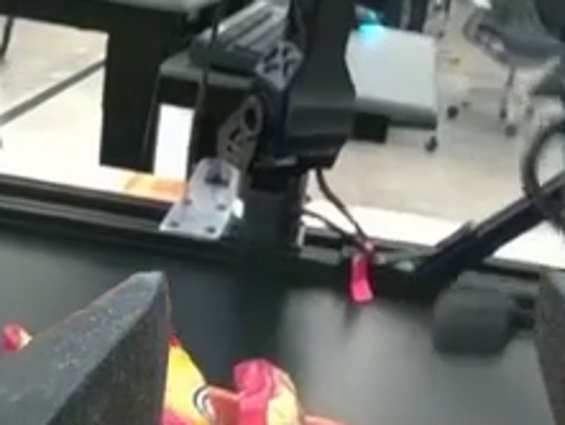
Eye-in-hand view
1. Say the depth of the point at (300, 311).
roughly 24.2 inches
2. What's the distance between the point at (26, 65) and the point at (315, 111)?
roughly 146.9 inches
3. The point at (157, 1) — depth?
roughly 40.9 inches
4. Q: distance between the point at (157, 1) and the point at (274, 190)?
roughly 18.3 inches
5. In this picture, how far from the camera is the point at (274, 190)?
roughly 26.7 inches
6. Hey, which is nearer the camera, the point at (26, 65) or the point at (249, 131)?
the point at (249, 131)
